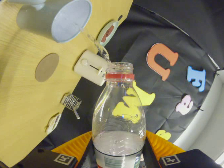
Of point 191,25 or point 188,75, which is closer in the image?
point 191,25

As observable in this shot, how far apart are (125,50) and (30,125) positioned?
2.651 feet

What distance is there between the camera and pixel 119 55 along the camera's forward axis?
0.80m

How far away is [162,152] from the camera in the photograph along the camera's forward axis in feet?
0.24

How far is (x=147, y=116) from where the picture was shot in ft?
3.06

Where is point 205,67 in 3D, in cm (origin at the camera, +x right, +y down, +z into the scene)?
(112.4, -24.3, 94.5)

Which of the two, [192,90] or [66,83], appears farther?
[192,90]

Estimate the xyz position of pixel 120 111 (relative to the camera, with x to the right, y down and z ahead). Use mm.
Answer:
(8, 30, 99)

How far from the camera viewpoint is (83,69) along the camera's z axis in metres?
0.45

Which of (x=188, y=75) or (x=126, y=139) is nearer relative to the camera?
(x=126, y=139)

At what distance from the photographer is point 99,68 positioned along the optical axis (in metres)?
0.45

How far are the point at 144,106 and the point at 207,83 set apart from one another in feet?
3.09

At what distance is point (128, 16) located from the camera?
2.497 feet

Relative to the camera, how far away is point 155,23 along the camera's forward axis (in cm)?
79.4

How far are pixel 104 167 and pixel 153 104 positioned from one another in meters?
0.92

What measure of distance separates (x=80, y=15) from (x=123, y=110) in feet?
0.49

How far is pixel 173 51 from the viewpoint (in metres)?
0.86
